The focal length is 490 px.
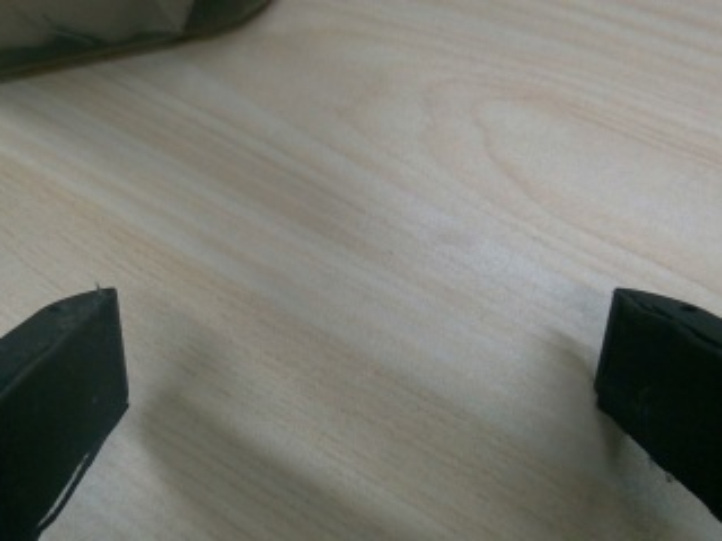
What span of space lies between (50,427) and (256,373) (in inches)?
1.77

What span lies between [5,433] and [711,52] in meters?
0.169

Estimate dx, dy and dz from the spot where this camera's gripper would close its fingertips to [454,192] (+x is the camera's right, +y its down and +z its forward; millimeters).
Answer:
(23, -25, 4)

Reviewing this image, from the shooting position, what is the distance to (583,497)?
0.309ft

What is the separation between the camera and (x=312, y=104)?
0.413 ft

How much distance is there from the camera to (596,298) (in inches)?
4.26

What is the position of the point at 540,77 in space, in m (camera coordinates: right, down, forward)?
(0.045, -0.049, 0.129)

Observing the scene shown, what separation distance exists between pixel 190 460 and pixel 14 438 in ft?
0.149

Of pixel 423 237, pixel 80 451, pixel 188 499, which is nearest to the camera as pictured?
pixel 80 451

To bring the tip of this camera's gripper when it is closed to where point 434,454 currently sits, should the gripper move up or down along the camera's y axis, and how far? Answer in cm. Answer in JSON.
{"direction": "down", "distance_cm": 2.9}

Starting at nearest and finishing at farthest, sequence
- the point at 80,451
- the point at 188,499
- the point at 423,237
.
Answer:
the point at 80,451, the point at 188,499, the point at 423,237

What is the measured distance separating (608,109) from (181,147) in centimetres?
10.6

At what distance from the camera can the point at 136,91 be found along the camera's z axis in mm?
127

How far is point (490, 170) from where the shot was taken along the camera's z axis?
0.391 feet

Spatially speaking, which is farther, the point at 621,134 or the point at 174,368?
the point at 621,134

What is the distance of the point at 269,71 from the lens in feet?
0.426

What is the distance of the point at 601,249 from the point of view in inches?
4.42

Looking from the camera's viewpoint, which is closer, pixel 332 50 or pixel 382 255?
pixel 382 255

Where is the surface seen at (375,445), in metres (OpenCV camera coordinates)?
(0.003, 0.034, 0.097)

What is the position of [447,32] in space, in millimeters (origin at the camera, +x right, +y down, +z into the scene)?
(23, -64, 135)

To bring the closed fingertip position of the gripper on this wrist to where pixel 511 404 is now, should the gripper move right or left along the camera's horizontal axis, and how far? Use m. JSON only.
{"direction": "right", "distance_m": 0.031}

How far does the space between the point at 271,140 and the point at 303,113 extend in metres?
0.011

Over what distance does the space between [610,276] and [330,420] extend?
6.7 centimetres

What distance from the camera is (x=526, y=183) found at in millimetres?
118

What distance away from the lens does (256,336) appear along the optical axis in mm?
104

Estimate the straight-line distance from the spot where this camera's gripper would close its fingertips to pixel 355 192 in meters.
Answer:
0.025

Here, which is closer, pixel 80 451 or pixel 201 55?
pixel 80 451
